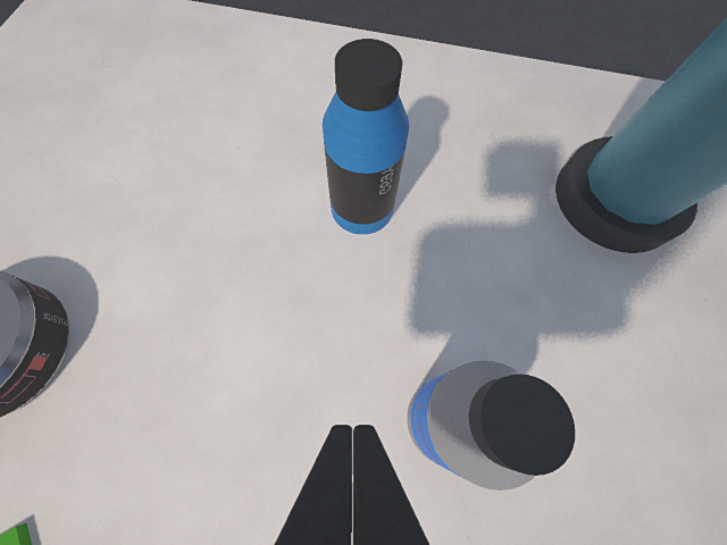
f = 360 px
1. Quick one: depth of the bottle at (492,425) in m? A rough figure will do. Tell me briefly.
Its depth is about 0.12m.
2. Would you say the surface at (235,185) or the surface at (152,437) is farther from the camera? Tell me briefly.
The surface at (235,185), by depth.
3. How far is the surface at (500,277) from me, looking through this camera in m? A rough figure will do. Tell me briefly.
Estimated at 0.25m.
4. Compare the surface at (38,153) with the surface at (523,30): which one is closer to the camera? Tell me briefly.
The surface at (38,153).
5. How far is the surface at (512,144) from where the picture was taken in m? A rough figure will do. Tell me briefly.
0.29m.
